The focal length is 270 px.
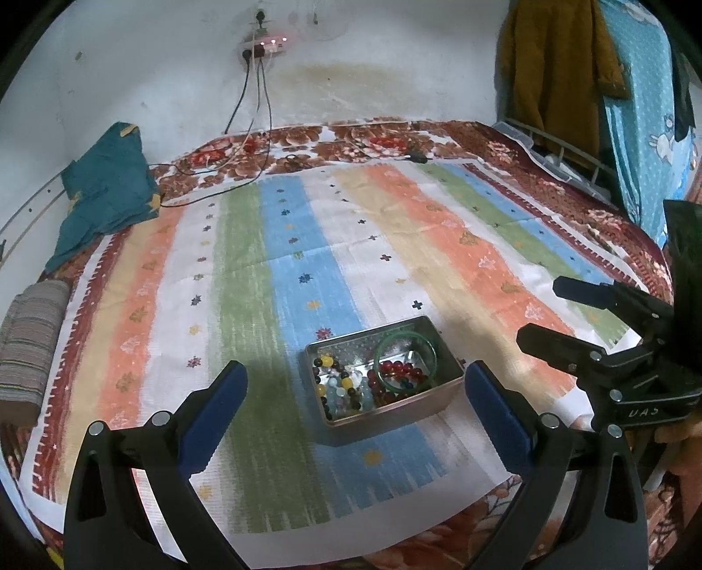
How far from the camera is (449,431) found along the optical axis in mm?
246

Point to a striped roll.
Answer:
(26, 342)

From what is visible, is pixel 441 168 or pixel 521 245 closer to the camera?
pixel 521 245

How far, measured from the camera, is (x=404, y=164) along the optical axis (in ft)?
2.69

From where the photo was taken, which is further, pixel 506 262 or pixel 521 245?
pixel 521 245

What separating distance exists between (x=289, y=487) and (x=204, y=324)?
0.26 m

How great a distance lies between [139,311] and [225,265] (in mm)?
187

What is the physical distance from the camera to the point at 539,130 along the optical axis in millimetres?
884

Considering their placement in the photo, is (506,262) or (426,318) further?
(506,262)

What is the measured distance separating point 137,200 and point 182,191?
0.16 m

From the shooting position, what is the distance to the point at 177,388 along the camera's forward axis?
0.893ft

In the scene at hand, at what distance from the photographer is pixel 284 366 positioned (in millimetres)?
311

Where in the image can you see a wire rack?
[564,147]

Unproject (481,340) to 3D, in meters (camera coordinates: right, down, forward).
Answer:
(0.174, 0.071, 0.339)

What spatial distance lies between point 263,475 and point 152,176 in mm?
1022

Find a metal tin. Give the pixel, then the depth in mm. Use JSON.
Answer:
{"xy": [432, 406], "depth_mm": 247}

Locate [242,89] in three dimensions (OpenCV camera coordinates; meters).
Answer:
(-0.425, -0.750, 0.739)

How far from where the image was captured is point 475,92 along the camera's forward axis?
983 mm

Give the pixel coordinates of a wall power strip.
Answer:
(263, 44)

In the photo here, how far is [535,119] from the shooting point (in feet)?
2.84

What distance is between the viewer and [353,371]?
0.998 ft

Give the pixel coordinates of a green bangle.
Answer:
(406, 361)

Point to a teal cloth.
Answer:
(105,197)
